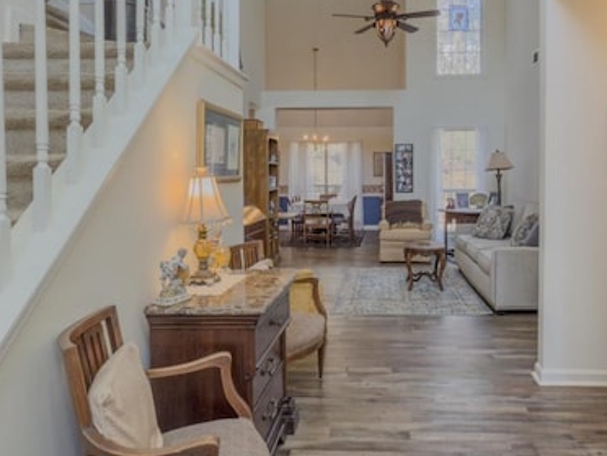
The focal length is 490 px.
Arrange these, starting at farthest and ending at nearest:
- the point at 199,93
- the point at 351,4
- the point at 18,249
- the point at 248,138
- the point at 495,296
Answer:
the point at 351,4 > the point at 248,138 > the point at 495,296 > the point at 199,93 > the point at 18,249

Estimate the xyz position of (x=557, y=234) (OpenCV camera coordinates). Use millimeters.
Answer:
(1611, 42, 2960)

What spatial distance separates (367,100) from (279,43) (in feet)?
7.35

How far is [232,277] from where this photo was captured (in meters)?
2.54

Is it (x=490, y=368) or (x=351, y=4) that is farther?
(x=351, y=4)

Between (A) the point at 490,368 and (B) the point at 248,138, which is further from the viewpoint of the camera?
(B) the point at 248,138

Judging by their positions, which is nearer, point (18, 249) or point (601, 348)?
point (18, 249)

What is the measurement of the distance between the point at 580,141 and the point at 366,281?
3487mm

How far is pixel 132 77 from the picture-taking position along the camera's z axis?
1999mm

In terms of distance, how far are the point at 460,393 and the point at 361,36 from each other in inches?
297

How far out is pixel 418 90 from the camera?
7949 mm

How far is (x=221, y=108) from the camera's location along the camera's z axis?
2817mm

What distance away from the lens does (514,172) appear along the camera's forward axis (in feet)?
22.9

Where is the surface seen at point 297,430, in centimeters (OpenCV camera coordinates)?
(-1, 105, 269)

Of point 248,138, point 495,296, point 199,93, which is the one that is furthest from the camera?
point 248,138

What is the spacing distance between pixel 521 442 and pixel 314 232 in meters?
7.25

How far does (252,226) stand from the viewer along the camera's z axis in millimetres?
6137

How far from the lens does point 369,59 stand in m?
9.21

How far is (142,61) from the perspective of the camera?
2.08 m

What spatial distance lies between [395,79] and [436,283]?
508 centimetres

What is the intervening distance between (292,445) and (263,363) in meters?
0.65

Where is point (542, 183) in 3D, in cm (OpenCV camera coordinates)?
(155, -28, 301)

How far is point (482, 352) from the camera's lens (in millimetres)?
3640
